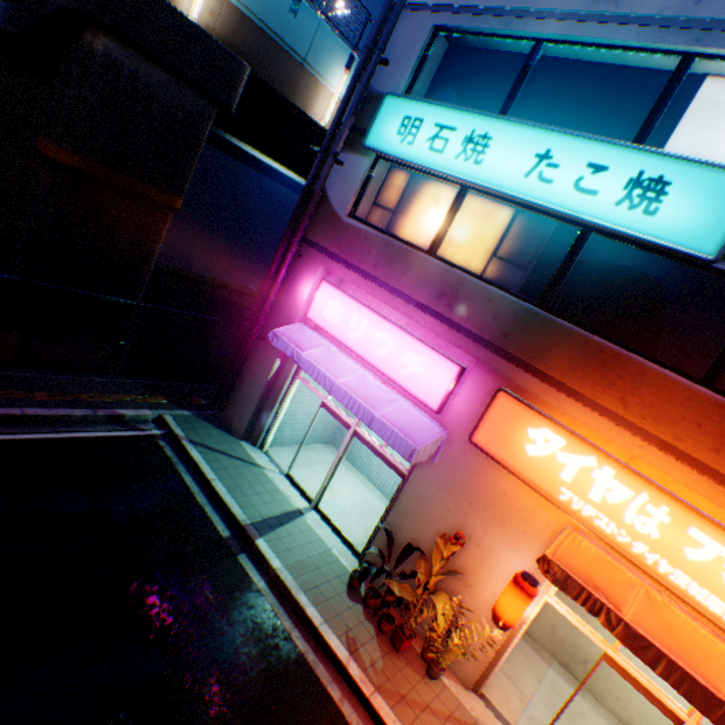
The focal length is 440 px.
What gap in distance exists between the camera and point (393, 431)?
8.71 meters

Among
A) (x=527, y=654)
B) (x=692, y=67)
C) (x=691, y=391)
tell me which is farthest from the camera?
(x=527, y=654)

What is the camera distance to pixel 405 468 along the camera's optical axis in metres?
9.63

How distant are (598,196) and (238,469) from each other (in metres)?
9.82

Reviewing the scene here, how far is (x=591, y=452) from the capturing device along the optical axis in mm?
7100

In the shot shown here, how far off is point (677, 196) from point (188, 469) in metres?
11.1

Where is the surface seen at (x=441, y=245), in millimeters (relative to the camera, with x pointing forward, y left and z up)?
(9834, -1797, 2656)

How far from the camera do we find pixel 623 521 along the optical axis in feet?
22.1

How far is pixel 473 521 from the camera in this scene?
8400mm

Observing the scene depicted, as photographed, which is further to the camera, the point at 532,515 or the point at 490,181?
the point at 490,181

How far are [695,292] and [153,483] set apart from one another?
1098cm

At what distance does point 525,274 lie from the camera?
8.61 meters

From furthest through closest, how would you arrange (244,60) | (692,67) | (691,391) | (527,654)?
(244,60) → (527,654) → (692,67) → (691,391)

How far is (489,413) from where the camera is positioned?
823cm

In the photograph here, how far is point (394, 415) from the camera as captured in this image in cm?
917

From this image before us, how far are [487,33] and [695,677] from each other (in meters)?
11.7

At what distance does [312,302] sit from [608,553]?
8.29m

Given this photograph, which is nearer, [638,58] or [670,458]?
[670,458]

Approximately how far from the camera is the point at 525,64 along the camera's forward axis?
8454 mm

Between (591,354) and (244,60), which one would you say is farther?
(244,60)

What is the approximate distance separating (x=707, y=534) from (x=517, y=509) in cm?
279

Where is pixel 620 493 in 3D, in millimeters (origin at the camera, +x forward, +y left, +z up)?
(6795, -4085, -2064)

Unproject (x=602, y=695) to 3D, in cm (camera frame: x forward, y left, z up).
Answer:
(941, -523, -724)
